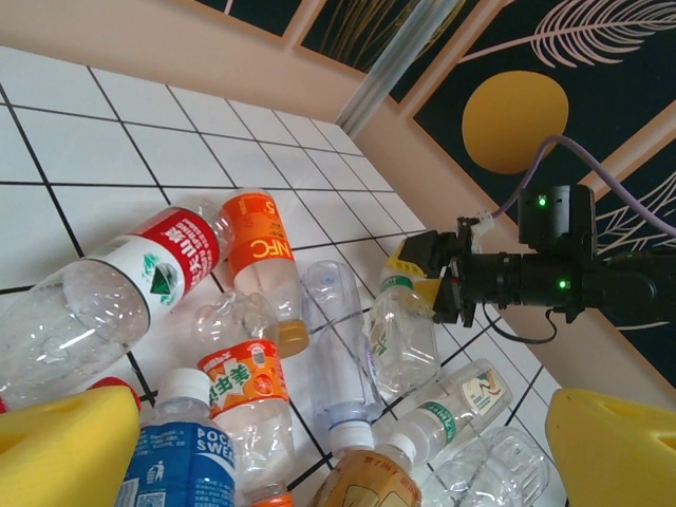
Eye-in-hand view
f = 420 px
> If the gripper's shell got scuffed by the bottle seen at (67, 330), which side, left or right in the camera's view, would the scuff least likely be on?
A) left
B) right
B
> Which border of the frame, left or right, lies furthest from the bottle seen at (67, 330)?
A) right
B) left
A
